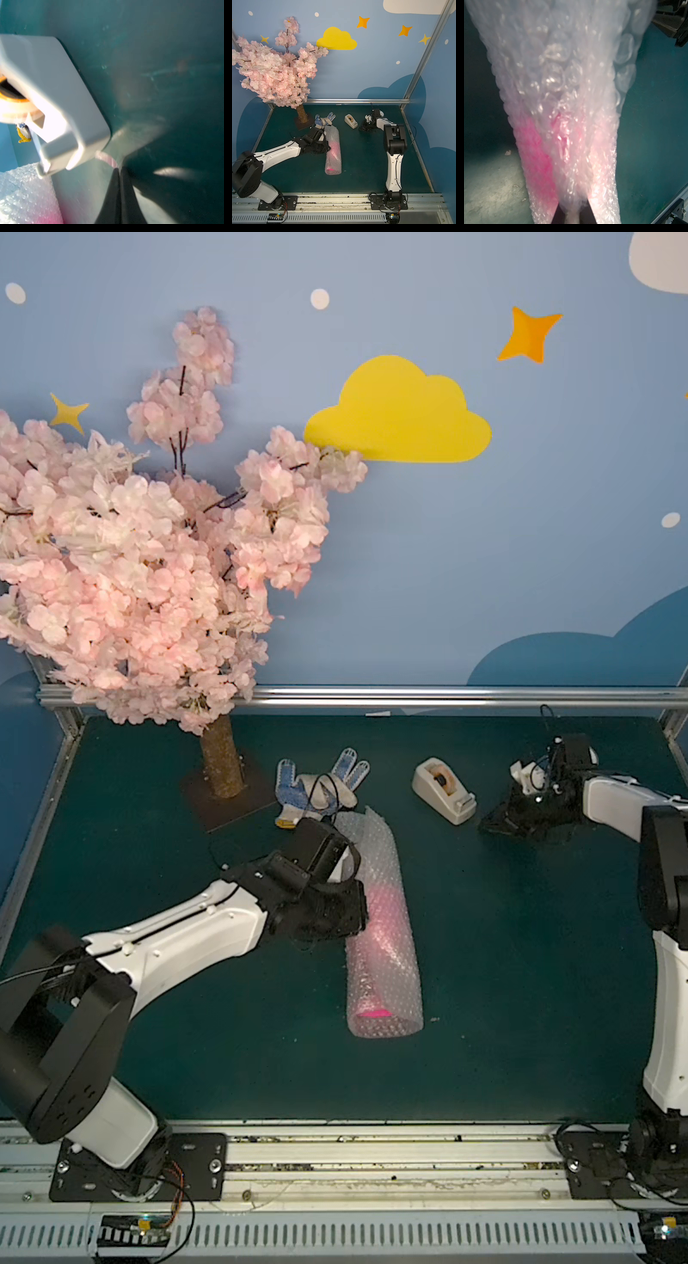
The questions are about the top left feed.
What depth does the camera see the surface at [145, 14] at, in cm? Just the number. 6.4
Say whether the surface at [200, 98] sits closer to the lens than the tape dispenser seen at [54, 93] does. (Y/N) Y
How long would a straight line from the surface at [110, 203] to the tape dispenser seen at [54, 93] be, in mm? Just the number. 74
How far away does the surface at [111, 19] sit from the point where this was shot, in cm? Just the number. 7.9
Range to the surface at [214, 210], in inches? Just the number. 2.4
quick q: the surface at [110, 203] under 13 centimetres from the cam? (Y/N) Y
